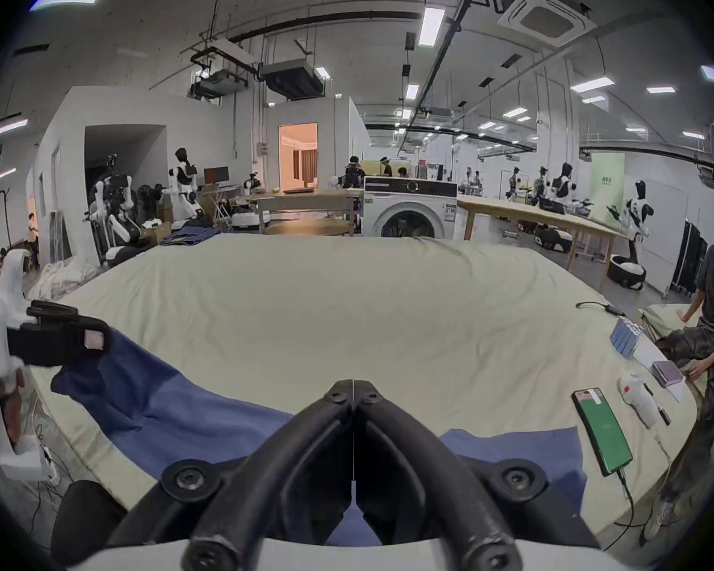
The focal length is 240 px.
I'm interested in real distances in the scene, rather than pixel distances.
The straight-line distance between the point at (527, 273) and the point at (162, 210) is 534.0 centimetres.
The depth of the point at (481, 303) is 52.1 centimetres.
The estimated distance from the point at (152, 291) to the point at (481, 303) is 90.0 centimetres.
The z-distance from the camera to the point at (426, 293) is 56.7 centimetres.
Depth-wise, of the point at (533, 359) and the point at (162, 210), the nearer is the point at (533, 359).
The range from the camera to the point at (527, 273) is 69.9 centimetres.
